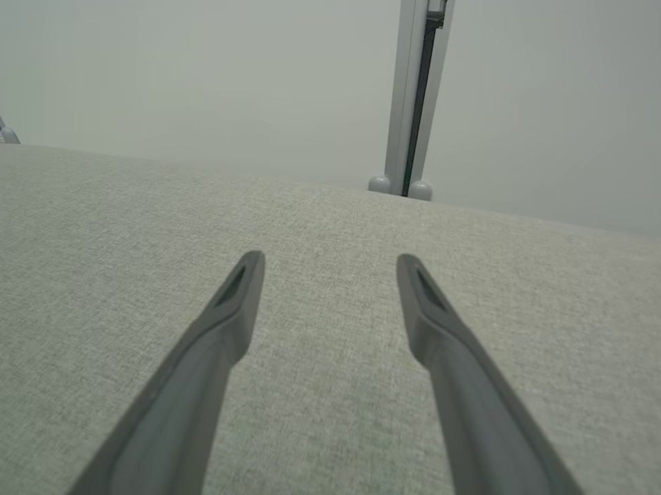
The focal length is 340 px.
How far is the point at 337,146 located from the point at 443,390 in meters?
0.54

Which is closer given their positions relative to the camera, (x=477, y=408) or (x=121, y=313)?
(x=477, y=408)

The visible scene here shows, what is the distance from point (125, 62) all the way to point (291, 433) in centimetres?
73.1

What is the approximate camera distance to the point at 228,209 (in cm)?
26.7

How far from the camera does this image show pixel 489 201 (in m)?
0.54

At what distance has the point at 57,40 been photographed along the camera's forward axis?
62.8 cm

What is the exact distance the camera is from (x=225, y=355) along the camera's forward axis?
77 mm

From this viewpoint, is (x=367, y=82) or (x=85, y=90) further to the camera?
(x=85, y=90)

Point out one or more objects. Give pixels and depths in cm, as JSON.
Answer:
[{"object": "upright metal post", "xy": [408, 104], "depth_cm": 50.3}]

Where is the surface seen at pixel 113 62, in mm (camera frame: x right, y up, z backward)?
(-407, 347, -618)

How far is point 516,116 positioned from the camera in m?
0.46

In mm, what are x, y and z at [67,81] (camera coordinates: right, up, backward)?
(-545, 345, -679)

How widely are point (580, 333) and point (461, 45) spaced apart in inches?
16.19

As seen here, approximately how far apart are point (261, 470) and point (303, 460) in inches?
0.59

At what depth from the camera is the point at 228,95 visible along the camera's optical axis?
1.908ft

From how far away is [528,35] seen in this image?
1.325ft

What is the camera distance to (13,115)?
2.608ft

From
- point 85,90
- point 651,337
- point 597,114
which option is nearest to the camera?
point 651,337
